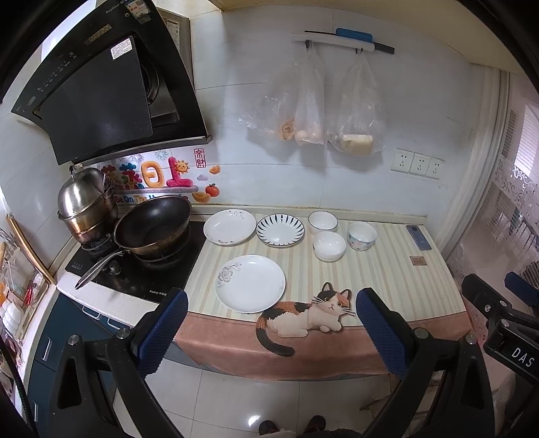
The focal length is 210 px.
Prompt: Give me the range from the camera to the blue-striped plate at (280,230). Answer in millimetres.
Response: About 791 millimetres from the camera.

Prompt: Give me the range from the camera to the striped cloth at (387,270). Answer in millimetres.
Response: About 622 millimetres from the camera.

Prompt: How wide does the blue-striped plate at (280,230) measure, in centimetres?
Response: It measures about 18.5 centimetres.

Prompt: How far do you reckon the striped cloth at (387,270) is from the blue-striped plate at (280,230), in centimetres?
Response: Just about 42.6 centimetres.

